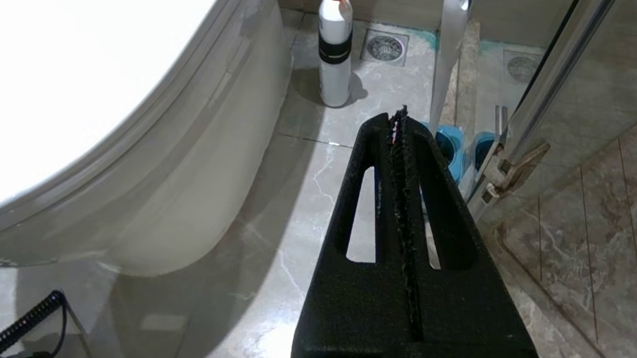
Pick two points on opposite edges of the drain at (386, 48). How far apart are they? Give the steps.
Real size: about 8.1 cm
Endpoints: (366, 48), (403, 48)
Size in the image = 403 - 366 = 37 px
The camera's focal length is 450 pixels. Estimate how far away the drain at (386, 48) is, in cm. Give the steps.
Distance from the camera = focal length * real size / size in the image = 450 * 8.1 / 37 = 98.5 cm
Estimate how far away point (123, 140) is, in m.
0.361
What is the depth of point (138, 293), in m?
0.709
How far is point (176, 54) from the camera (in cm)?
38.5
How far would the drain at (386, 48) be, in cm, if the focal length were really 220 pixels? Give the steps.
Distance from the camera = focal length * real size / size in the image = 220 * 8.1 / 37 = 48.2 cm
